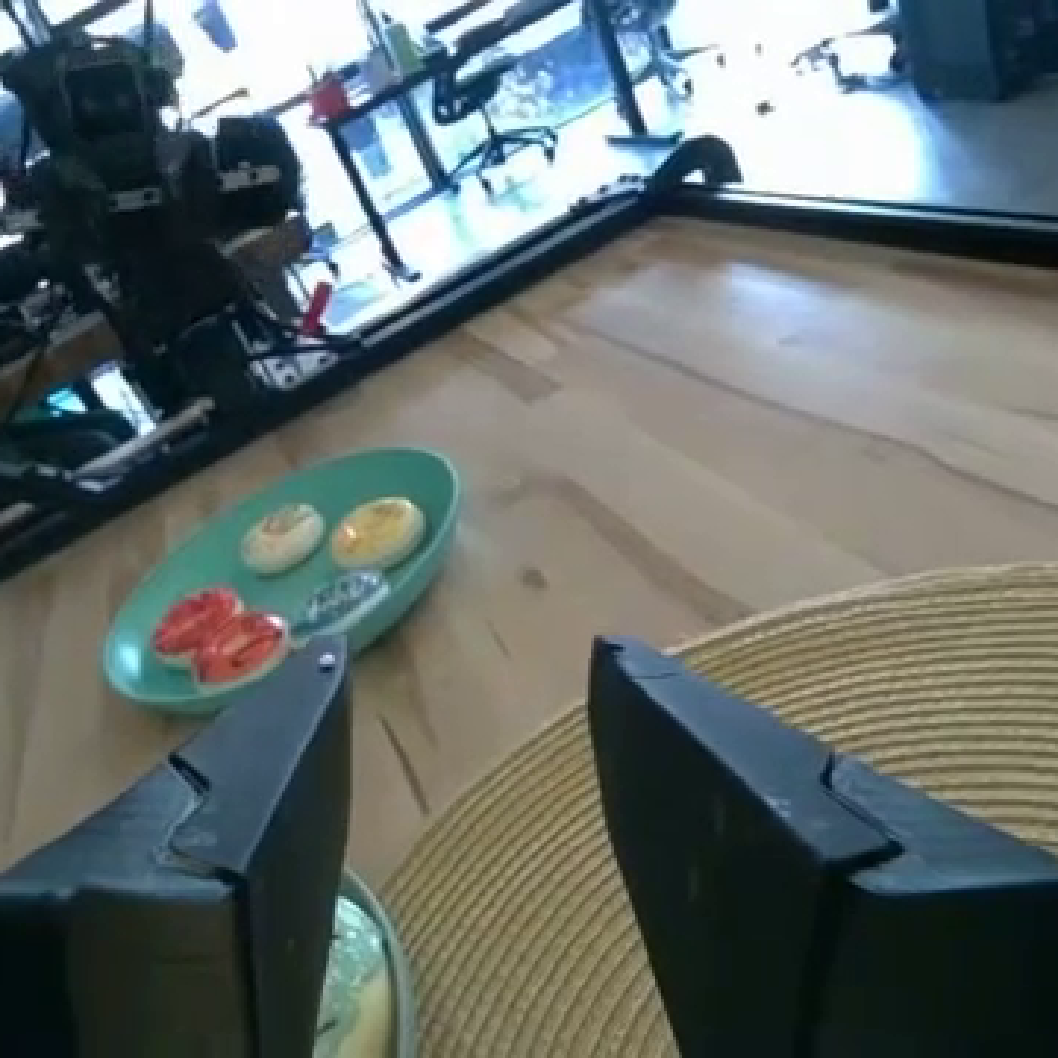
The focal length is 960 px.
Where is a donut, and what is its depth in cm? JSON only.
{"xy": [280, 542], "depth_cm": 52.2}
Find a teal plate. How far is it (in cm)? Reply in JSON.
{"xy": [386, 471], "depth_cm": 54.2}
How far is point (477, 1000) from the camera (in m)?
0.255
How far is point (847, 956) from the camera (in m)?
0.059
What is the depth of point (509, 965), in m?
0.259
